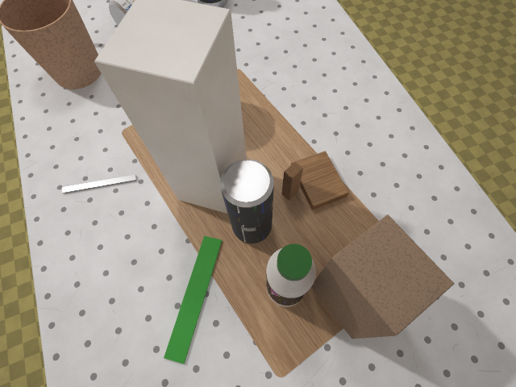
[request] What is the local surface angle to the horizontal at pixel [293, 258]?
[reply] approximately 0 deg
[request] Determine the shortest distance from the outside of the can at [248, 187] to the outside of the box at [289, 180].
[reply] approximately 0.034 m
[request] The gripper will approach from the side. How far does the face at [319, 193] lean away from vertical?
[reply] approximately 90 deg
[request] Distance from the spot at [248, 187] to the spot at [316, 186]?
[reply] approximately 0.158 m
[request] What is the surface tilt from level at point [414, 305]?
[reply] approximately 0 deg
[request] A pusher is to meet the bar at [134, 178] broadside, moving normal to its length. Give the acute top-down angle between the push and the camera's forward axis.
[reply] approximately 11 deg
